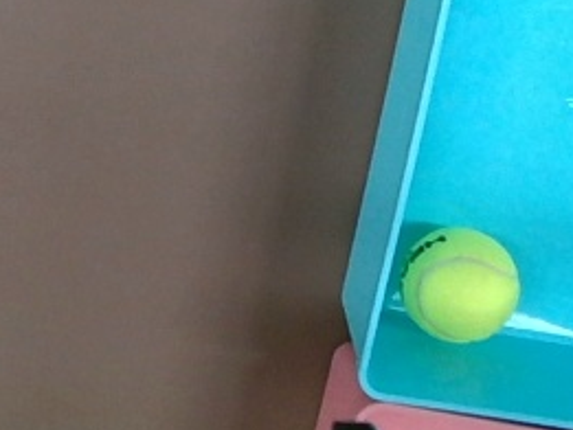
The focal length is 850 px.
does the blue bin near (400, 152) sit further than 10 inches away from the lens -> Yes.
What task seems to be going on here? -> Moving an item into or out of a container
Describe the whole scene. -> A yellow-green tennis ball sits in the corner of a blue, open-topped bin on the right side of the view. Something pink with rounded corners is partly visible along the bottom edge, next to the bin. The rest of the view is a plain brown surface.
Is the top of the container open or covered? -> The top of the container is open.
